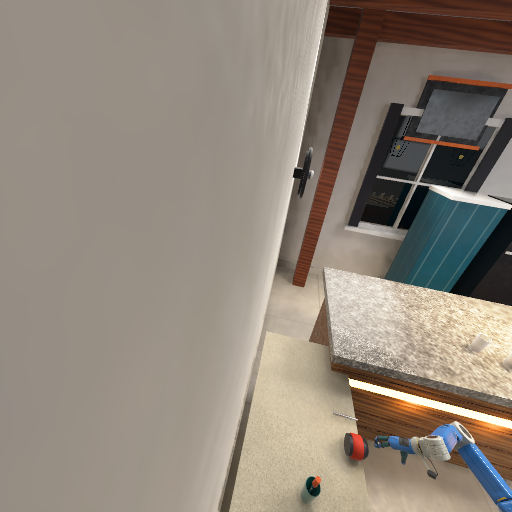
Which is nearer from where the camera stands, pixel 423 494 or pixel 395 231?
pixel 423 494

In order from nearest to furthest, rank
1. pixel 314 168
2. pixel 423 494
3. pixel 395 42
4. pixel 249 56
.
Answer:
pixel 249 56 < pixel 423 494 < pixel 395 42 < pixel 314 168

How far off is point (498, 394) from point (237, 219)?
2.020 metres

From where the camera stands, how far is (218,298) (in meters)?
0.197

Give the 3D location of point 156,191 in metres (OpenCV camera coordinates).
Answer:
(-0.034, -0.022, 0.076)

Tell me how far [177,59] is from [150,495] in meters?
0.215

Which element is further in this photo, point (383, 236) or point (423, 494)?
point (383, 236)

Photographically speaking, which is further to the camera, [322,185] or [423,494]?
[322,185]

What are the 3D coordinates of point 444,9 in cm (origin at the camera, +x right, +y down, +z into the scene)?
(147.4, -192.8, 177.2)

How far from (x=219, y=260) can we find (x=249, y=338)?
24.85 inches

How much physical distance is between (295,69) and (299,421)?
5.395 feet

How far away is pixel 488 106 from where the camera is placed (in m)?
2.638

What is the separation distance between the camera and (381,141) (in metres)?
3.001

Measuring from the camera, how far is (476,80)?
2555mm

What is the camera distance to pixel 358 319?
1.733 meters

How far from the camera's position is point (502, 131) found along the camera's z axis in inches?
106.99

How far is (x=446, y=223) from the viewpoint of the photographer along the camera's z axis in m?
2.752

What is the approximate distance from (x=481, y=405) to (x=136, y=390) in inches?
92.71

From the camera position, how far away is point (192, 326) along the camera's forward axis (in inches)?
5.64

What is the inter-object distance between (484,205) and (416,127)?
4.068 feet

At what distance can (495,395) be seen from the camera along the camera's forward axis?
1326mm

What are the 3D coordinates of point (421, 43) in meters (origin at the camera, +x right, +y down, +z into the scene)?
(1.763, -2.263, 2.413)

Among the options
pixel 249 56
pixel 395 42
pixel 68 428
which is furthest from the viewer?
pixel 395 42
